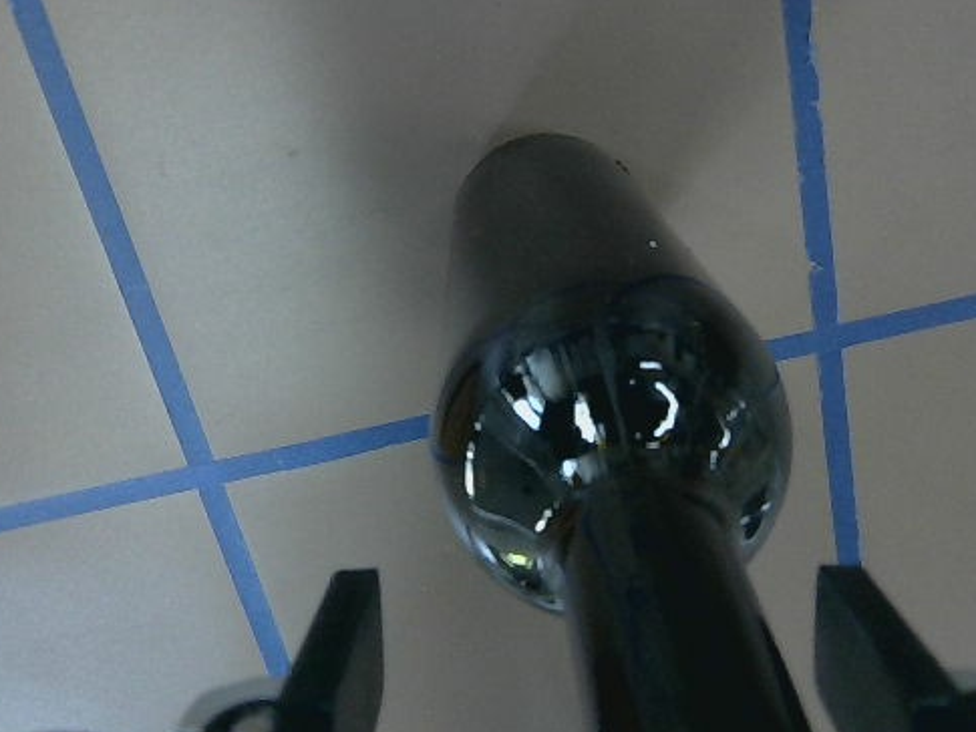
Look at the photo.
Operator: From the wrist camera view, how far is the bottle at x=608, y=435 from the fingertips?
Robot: 3.0 centimetres
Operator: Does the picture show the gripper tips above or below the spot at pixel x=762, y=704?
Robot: above
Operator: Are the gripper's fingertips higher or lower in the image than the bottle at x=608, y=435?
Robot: lower
